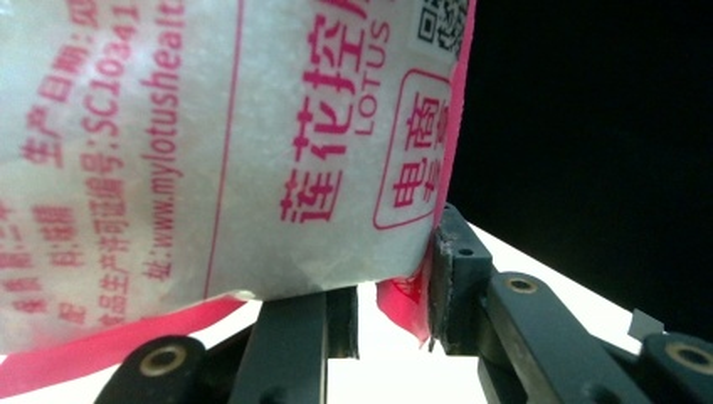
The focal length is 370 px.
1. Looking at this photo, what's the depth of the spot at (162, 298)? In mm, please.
Roughly 61 mm from the viewpoint.
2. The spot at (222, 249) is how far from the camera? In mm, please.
60 mm from the camera.
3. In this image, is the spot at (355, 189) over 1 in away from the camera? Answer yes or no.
yes
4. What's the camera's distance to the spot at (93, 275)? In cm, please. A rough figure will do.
Roughly 6 cm from the viewpoint.
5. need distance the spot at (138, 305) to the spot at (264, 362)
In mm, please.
Looks like 25 mm.
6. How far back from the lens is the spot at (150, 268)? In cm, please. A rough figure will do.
I'd estimate 6 cm.
